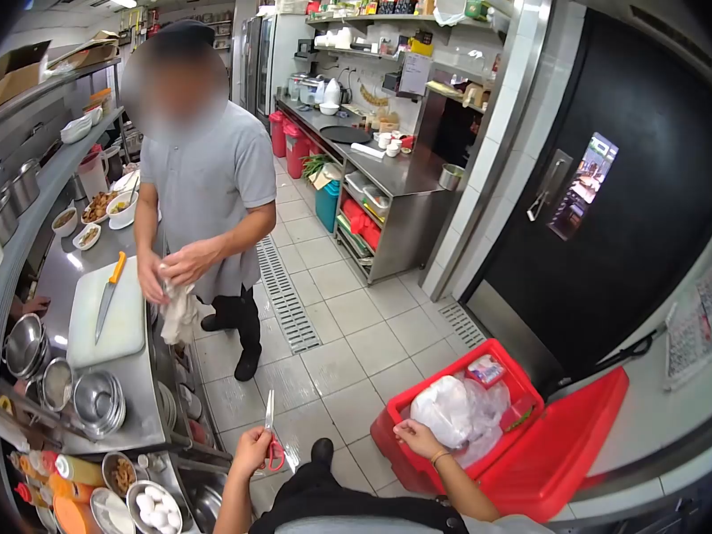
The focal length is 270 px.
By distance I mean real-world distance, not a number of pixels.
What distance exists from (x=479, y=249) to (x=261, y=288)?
1460 mm

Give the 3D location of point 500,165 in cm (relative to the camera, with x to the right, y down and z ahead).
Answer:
(73.8, -52.1, 119.2)

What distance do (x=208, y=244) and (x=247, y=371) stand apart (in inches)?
42.11

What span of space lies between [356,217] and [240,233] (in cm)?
118.2

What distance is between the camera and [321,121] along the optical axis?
7.559 ft

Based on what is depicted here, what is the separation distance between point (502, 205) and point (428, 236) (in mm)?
631

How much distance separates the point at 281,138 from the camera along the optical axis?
287.9cm

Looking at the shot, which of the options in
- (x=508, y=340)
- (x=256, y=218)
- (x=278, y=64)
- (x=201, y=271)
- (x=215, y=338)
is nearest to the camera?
(x=201, y=271)

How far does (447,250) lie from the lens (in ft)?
5.485

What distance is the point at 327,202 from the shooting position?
2.091m

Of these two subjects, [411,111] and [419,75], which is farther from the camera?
[411,111]

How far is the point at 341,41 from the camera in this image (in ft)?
6.210

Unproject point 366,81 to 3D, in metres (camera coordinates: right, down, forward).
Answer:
(0.096, -1.699, 2.092)

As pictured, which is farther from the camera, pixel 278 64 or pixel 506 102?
pixel 278 64

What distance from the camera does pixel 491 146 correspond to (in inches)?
45.83

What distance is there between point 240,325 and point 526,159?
1.651 metres

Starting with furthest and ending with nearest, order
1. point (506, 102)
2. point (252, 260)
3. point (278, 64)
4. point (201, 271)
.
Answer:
point (278, 64), point (506, 102), point (252, 260), point (201, 271)

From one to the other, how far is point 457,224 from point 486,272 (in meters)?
0.439

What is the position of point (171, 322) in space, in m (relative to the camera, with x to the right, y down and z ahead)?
(-0.464, 0.138, 0.567)

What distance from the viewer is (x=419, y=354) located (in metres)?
1.622

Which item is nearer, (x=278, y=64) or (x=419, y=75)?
(x=419, y=75)

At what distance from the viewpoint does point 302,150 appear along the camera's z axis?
8.287ft

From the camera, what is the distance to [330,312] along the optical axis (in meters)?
1.764
